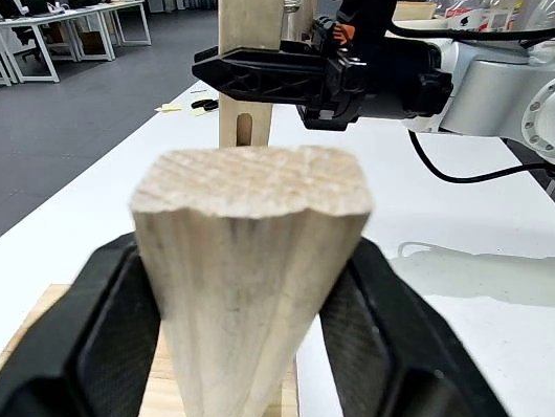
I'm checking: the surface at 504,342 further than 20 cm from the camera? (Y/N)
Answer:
Y.
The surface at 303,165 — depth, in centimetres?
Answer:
6.8 cm.
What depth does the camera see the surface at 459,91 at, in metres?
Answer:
0.234 m.
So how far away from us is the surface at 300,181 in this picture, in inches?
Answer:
2.5 in.
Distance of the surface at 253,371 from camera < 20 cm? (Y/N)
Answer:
Y.
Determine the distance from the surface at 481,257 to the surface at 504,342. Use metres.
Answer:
0.100 m.
